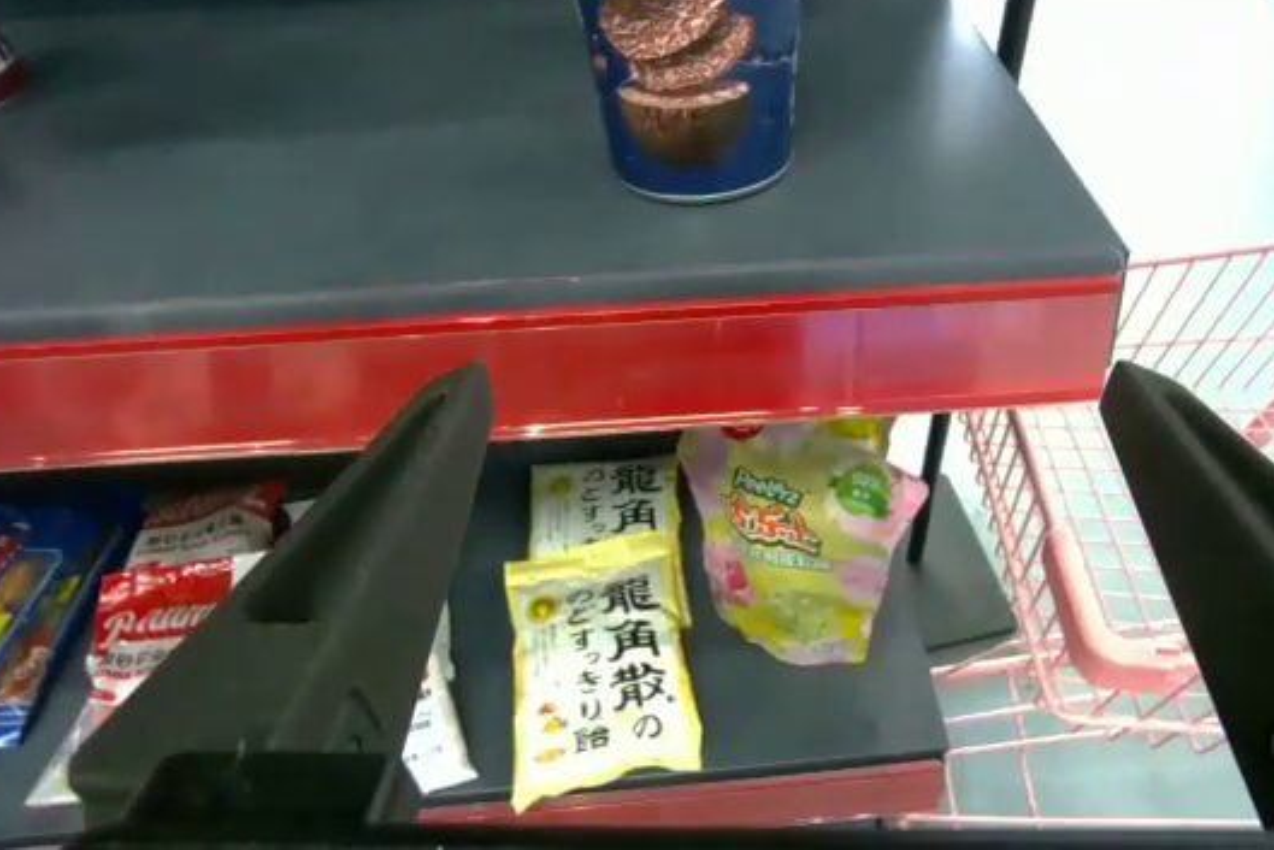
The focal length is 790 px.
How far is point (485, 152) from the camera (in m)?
0.320
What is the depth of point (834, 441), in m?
0.562
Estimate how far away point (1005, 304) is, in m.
0.261
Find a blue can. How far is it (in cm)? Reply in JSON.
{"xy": [692, 42], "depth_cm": 23.4}
